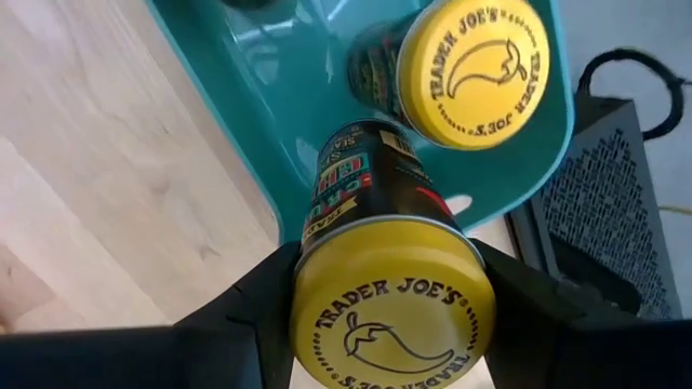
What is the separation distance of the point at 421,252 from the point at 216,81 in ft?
0.46

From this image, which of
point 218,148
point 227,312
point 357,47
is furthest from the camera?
point 218,148

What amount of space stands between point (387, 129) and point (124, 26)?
0.492 ft

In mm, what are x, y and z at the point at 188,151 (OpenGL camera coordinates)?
(-96, 27, -210)

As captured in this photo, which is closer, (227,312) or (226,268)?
(227,312)

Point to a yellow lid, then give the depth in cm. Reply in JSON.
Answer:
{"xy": [391, 308], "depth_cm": 7.5}

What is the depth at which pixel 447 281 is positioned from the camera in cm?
7.3

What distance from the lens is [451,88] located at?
10.6 centimetres

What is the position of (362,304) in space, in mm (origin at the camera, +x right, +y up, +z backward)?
(3, -23, -74)

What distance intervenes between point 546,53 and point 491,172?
8.6 cm

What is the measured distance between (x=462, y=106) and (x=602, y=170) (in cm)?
58.7

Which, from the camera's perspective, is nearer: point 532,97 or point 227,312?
point 227,312

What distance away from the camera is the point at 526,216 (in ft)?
0.80

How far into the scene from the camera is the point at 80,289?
0.23 meters

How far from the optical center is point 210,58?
0.551ft

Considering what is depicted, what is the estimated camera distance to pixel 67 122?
19.4 centimetres

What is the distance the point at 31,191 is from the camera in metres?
0.20

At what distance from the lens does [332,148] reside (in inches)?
5.59
